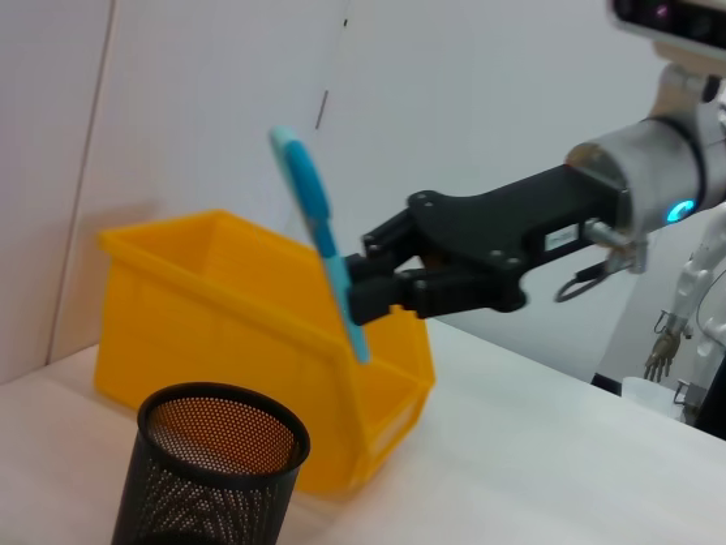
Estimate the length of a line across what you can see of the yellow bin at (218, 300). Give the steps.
Physical size ≈ 23.5 cm
Edges: (109, 276), (416, 421)
Size in pixels = sqrt((416 - 109)^2 + (421 - 276)^2) = 340 px
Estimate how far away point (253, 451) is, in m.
0.427
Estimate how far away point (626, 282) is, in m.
0.861
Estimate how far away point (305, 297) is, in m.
0.614
